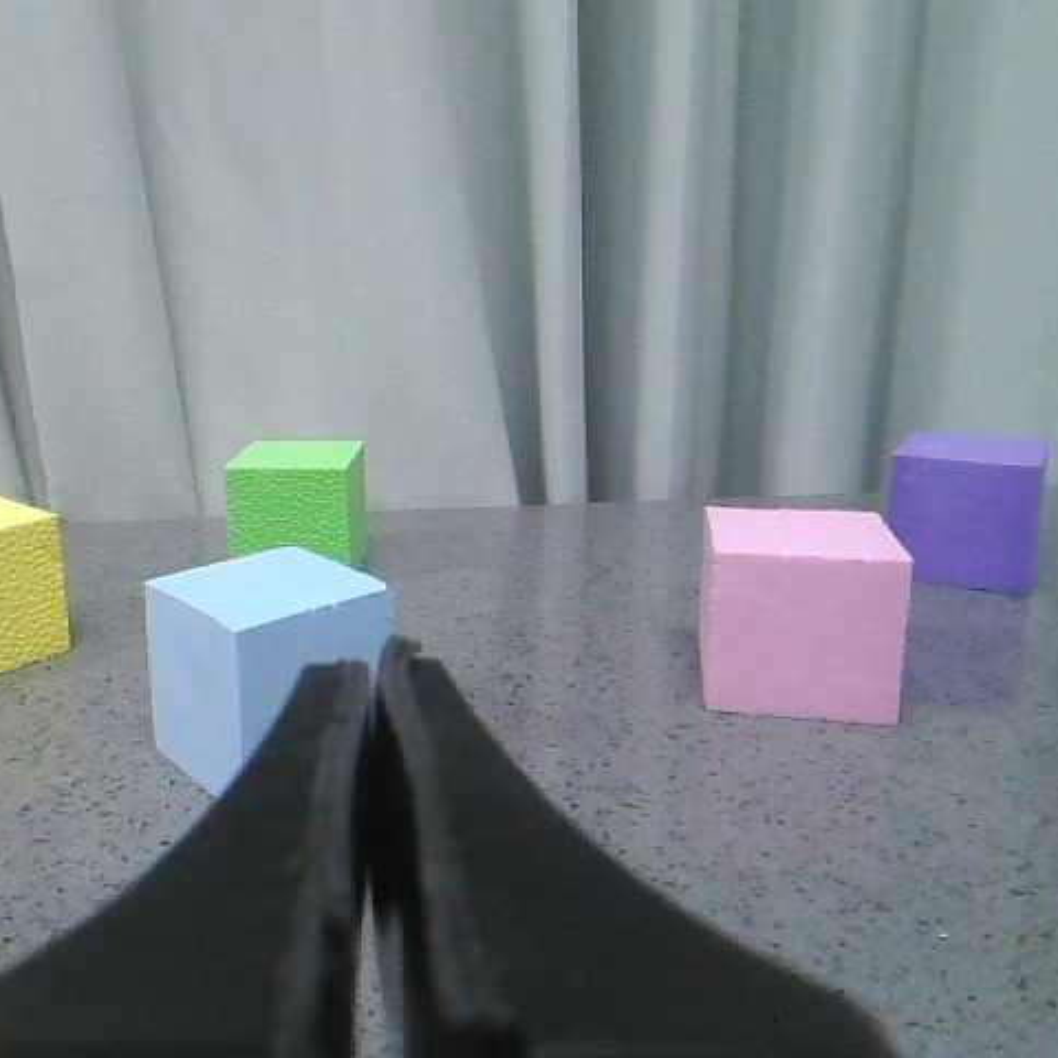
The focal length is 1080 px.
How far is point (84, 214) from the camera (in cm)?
61.1
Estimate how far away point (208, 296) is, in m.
0.640
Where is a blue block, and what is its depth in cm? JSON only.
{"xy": [239, 627], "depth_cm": 31.5}
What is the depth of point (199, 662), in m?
0.333
